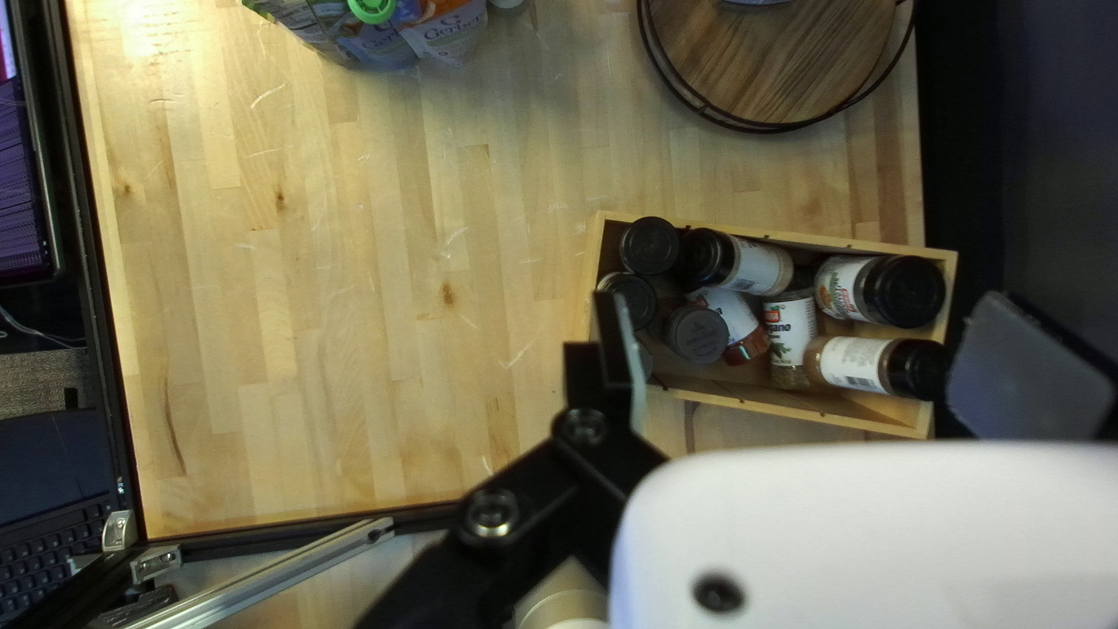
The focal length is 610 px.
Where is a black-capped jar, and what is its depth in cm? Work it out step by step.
Pixel: (875, 289)
Edge pixels: (816, 291), (945, 291)
Apparent size = 945 - 816 = 129 px
Real size ≈ 10.0 cm
Distance from the camera = focal length * real size / apparent size = 610 * 10.0 / 129 = 47.3 cm
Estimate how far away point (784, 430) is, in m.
0.597
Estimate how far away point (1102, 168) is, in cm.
57.9
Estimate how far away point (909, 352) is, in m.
0.440
